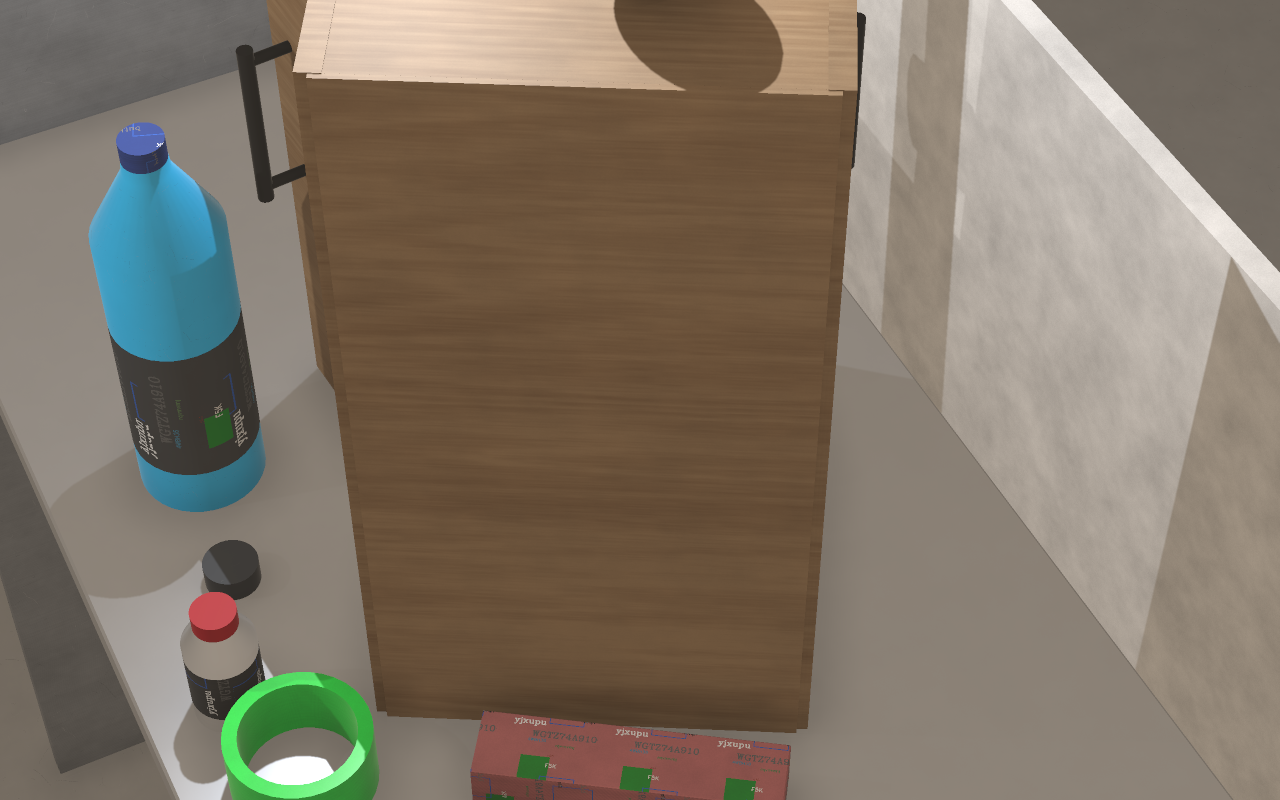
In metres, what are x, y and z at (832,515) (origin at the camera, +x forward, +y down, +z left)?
(1.850, 0.080, -0.133)

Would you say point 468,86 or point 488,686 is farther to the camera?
point 488,686

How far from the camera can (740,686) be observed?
1.70 metres

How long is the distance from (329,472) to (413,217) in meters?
0.51

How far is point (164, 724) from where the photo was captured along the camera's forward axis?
1736 millimetres

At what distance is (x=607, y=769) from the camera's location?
166.7cm

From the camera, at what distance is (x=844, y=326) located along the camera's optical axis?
196.9 centimetres

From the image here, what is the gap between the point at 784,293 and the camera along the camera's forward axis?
1.42 meters

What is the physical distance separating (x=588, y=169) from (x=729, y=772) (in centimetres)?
46.9

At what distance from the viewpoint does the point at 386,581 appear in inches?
64.24

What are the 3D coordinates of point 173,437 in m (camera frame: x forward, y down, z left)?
(1.795, 0.025, 0.313)

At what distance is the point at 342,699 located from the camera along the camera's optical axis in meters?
1.69

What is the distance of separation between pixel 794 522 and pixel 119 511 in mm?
535

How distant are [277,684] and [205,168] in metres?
0.54

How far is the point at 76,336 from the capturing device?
196.4 cm

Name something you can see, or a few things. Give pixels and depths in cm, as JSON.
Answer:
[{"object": "cap", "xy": [232, 569], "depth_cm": 179.7}]

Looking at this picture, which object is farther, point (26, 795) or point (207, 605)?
point (26, 795)

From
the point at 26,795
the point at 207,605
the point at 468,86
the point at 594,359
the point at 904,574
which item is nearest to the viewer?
the point at 468,86
